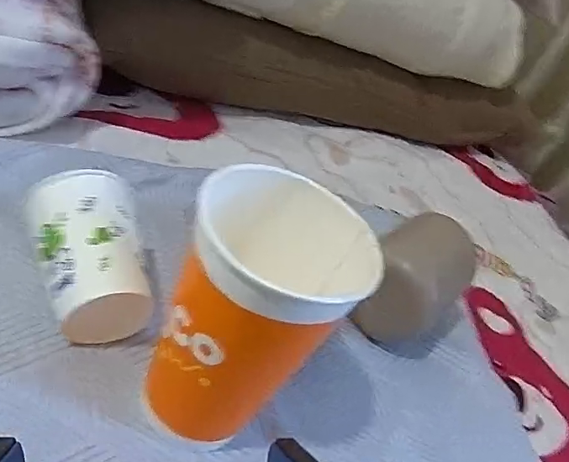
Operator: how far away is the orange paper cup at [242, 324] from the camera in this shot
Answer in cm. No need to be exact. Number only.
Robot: 25
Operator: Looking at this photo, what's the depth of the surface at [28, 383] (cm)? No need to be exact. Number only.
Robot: 30
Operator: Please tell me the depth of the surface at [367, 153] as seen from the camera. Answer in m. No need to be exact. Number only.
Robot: 0.75
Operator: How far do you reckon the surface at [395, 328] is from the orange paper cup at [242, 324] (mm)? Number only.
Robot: 215
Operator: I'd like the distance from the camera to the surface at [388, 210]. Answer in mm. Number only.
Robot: 683
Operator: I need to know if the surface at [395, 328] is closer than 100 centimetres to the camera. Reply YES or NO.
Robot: YES
